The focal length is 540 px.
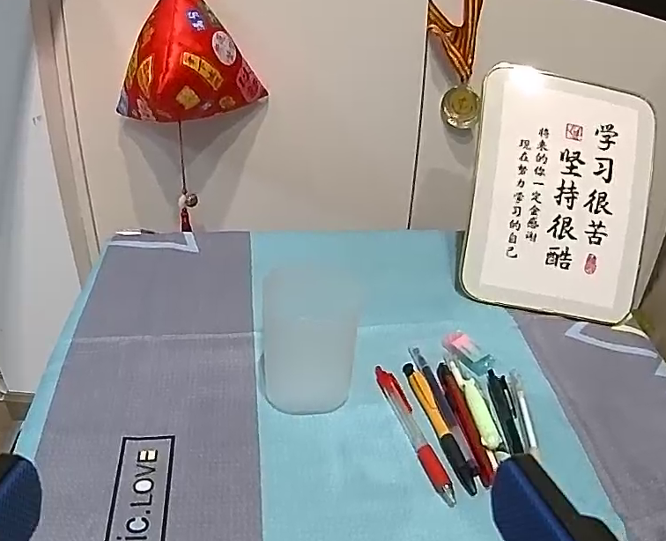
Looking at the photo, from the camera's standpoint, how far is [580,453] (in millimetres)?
372

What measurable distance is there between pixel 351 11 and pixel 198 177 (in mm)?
339

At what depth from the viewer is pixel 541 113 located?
499mm

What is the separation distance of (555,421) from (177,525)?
0.977ft

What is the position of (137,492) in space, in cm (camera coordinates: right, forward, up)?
(-12.8, 32.1, -14.8)

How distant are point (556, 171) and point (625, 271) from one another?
0.125 m

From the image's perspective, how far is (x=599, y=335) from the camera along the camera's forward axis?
1.629 ft

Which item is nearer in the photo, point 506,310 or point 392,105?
point 506,310

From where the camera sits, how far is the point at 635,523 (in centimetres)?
31.4

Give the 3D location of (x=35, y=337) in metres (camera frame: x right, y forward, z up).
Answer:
(-0.536, 0.868, -0.116)

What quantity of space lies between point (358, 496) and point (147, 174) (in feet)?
2.039

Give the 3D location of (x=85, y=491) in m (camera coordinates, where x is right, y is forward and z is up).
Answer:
(-0.164, 0.314, -0.148)

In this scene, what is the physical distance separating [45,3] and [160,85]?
0.852 ft

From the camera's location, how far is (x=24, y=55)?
606 millimetres

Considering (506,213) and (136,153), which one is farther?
(136,153)

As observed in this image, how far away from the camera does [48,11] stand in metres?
0.616

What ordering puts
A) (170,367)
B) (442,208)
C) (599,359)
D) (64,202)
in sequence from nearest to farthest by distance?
(170,367), (599,359), (64,202), (442,208)

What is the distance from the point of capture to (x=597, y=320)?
1.677ft

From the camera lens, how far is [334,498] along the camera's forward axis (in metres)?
0.334

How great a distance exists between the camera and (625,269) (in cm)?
50.0

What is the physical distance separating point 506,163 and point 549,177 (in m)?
0.046

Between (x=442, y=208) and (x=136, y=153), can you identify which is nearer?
(x=136, y=153)

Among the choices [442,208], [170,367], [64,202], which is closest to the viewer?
[170,367]
